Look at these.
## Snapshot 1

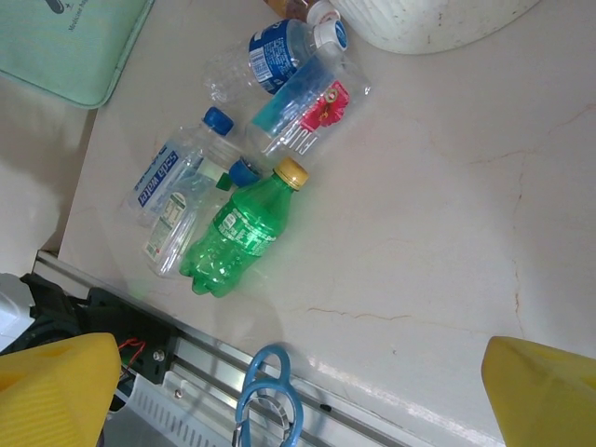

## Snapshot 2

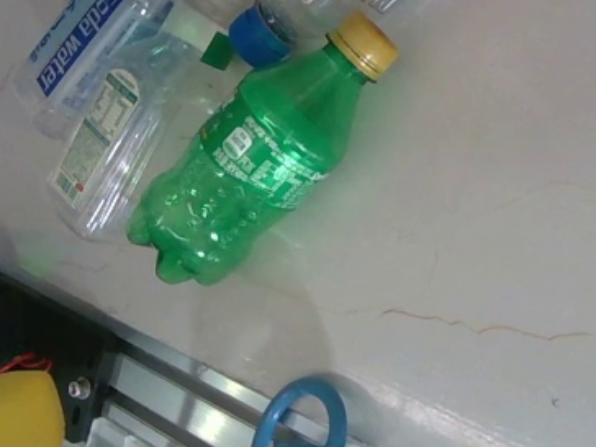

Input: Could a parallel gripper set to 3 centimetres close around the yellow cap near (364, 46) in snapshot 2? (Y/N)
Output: Y
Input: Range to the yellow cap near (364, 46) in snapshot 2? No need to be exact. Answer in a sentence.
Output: It's about 29 centimetres away.
